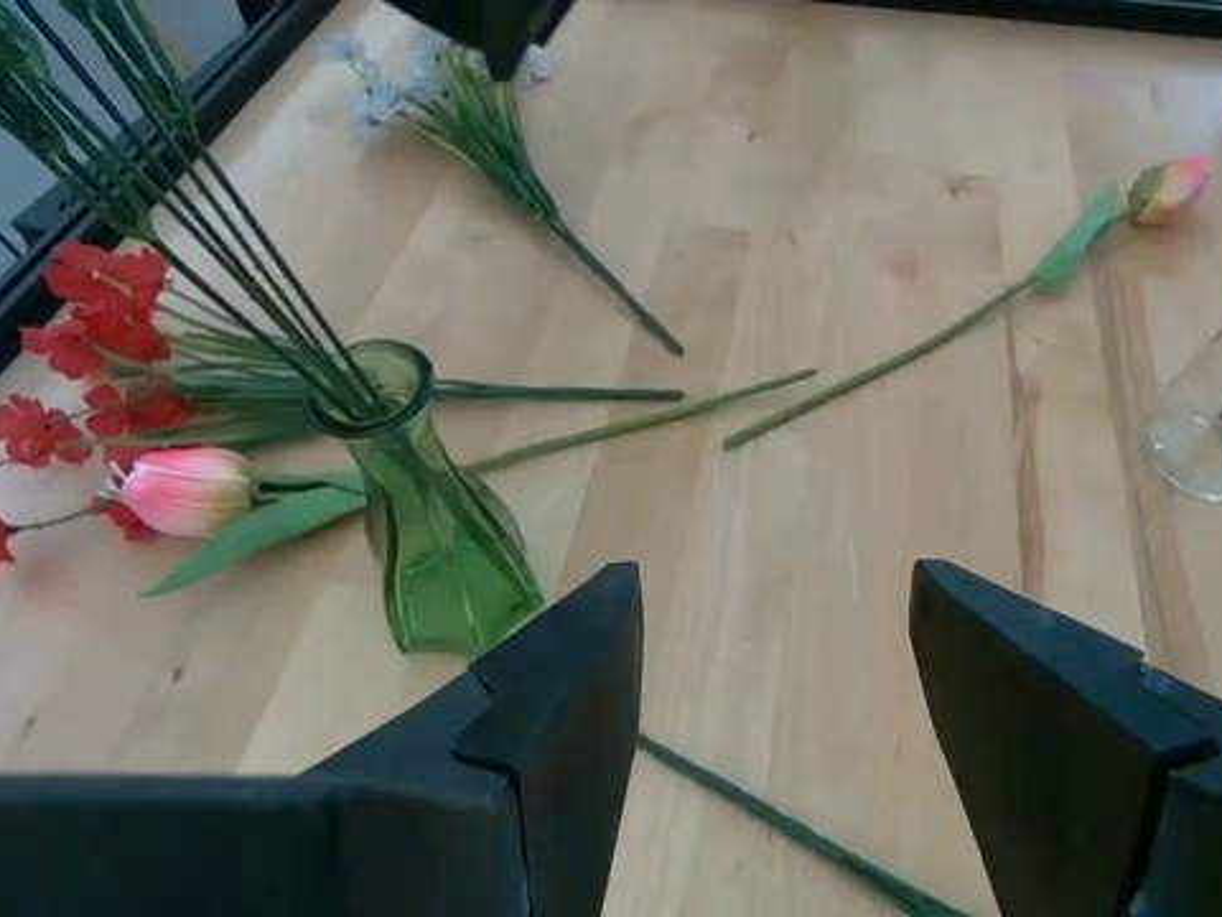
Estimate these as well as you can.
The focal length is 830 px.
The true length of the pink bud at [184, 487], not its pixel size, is 0.051 m.
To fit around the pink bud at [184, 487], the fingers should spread 0.034 m.
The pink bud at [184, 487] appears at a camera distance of 0.322 m.
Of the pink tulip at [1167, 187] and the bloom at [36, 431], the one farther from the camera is the pink tulip.
